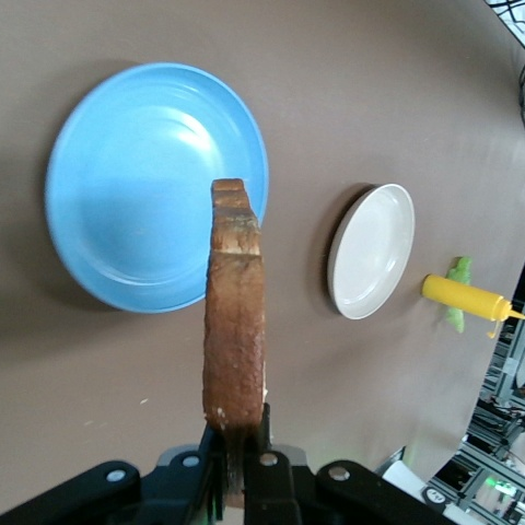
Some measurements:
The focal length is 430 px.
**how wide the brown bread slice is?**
The true width of the brown bread slice is 1.7 cm.

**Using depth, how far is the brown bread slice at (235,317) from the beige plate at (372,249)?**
The straight-line distance between the brown bread slice and the beige plate at (372,249) is 54.8 cm.

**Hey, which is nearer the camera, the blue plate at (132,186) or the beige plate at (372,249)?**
Of the beige plate at (372,249) and the blue plate at (132,186), the one nearer the lens is the blue plate.

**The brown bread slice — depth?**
The range from the camera to the brown bread slice is 11.8 cm.

